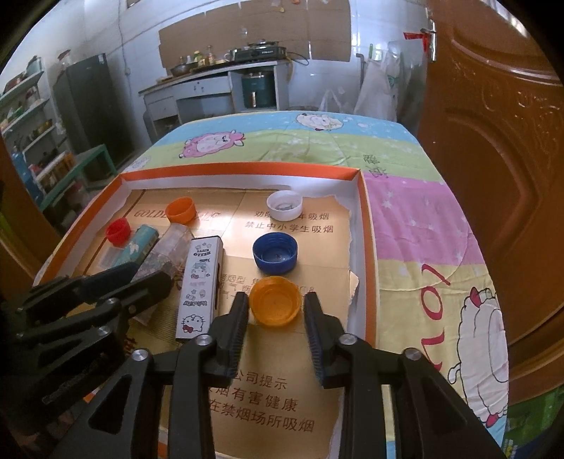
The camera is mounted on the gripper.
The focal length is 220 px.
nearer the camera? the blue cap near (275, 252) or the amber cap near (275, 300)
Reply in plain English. the amber cap
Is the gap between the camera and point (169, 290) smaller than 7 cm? no
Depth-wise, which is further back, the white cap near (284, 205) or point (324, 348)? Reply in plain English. It's the white cap near (284, 205).
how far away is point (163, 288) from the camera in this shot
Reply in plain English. Its depth is about 12.6 cm.
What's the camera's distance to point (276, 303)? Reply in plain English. Point (276, 303) sits about 12.3 cm away.
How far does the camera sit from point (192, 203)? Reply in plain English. About 19.4 cm from the camera.
